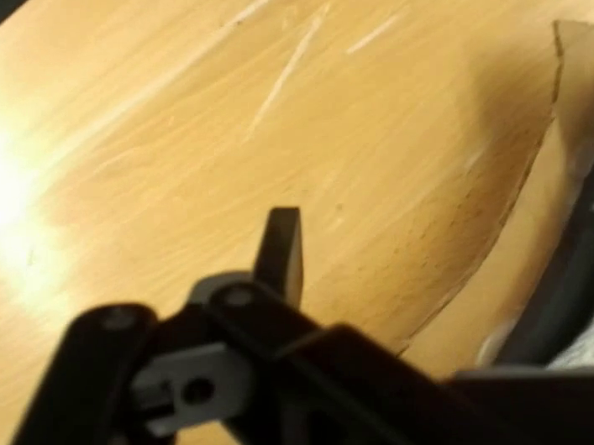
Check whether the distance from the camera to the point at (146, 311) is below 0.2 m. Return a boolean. true
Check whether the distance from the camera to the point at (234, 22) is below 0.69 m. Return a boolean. true
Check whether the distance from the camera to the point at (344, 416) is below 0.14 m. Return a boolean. true
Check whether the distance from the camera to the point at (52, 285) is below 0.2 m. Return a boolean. false
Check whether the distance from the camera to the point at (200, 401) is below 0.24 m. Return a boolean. true
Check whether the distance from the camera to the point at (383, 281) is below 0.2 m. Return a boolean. false
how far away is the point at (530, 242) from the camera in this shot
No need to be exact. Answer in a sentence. It's about 0.26 m away.
